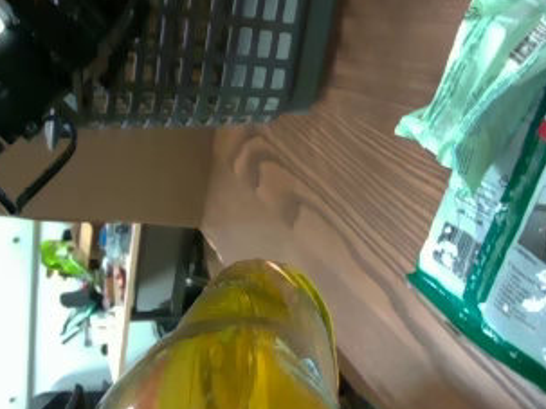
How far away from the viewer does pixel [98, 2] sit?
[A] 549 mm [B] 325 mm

B

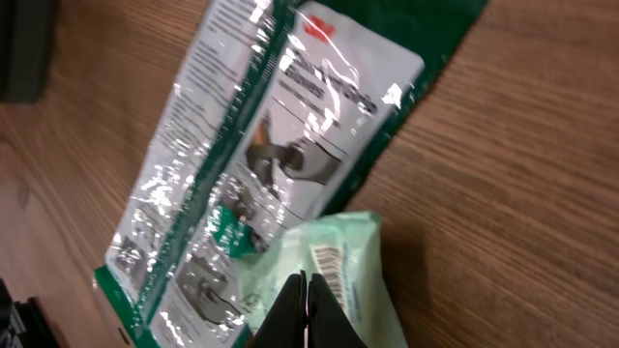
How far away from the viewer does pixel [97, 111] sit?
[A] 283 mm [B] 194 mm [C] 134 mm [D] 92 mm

A

